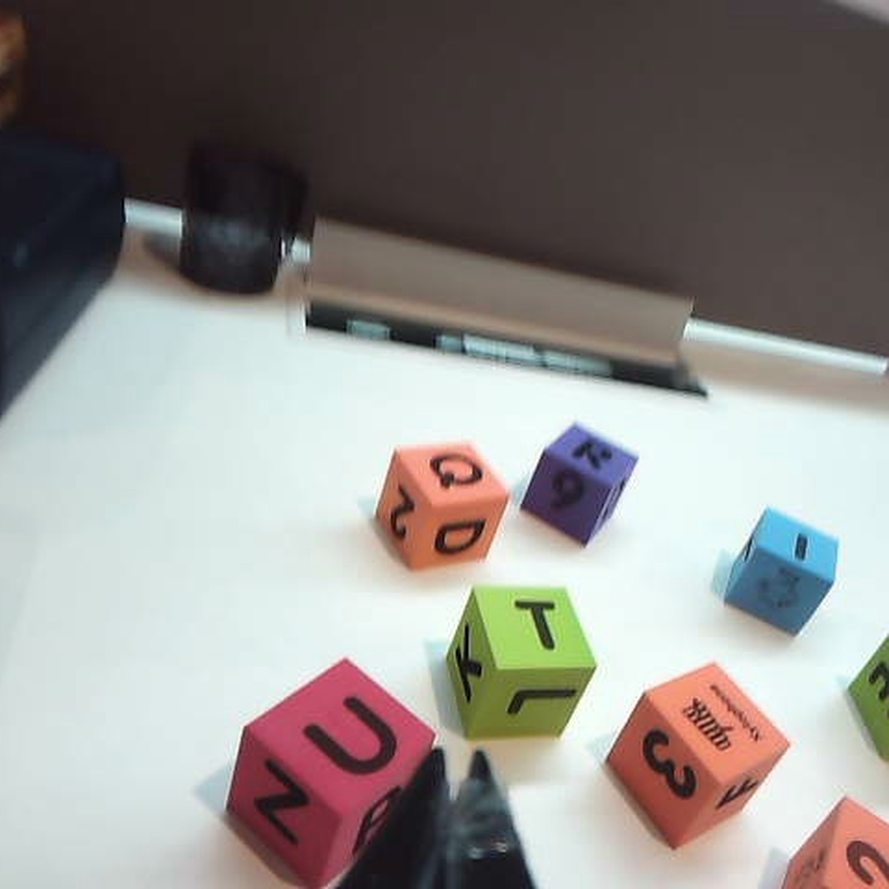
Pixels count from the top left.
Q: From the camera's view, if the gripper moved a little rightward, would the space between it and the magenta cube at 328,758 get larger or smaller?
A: larger
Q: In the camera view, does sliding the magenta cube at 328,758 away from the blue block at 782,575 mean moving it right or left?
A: left
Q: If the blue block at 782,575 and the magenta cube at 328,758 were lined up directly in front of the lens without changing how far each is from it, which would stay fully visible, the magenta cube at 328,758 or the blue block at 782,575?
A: the magenta cube
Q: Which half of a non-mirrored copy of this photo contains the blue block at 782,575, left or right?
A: right
